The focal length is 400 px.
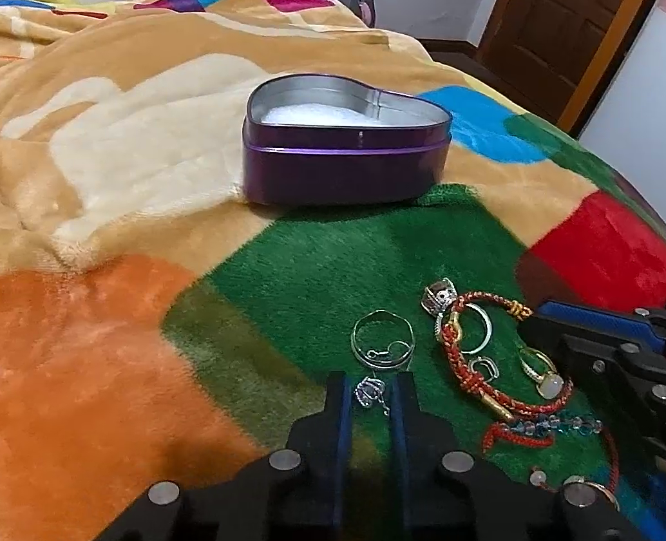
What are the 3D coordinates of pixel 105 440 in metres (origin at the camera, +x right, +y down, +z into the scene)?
(-0.055, 0.039, 0.076)

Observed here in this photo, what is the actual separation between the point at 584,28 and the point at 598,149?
0.836 metres

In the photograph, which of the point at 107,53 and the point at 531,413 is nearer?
the point at 531,413

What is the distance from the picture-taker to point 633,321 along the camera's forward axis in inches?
4.83

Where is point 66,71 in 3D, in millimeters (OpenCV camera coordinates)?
(-203, -148, 218)

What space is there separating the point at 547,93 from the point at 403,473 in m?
2.038

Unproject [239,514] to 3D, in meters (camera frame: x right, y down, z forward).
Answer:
(-0.018, 0.044, 0.061)

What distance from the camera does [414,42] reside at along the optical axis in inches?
19.80

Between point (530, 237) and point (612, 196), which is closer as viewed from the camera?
point (530, 237)

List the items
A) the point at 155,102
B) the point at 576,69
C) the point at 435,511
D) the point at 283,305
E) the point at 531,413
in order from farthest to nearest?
the point at 576,69 → the point at 155,102 → the point at 283,305 → the point at 531,413 → the point at 435,511

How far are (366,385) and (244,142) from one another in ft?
0.337

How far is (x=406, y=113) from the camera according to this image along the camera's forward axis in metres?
0.194

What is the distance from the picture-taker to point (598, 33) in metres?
1.212

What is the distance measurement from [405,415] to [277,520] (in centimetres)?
4.4

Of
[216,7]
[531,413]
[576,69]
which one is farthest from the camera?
[576,69]

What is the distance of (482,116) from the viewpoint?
10.14 inches

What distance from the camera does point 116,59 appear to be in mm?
229

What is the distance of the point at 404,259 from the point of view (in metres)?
0.158

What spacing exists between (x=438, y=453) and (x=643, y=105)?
1.200 meters

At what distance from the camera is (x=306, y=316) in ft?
0.446

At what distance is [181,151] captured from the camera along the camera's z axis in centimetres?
19.5

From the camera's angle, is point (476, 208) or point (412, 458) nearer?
point (412, 458)

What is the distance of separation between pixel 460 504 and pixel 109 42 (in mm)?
347
